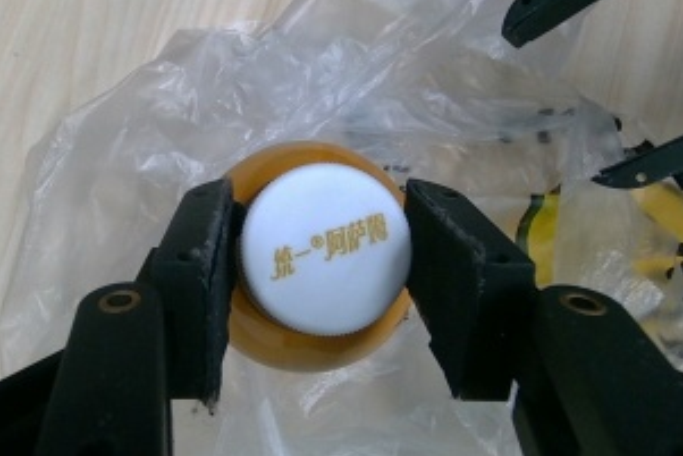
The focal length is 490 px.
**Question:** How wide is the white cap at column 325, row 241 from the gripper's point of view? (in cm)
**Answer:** It's about 3.2 cm across.

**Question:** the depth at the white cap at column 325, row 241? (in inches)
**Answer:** I'd say 3.6 in.

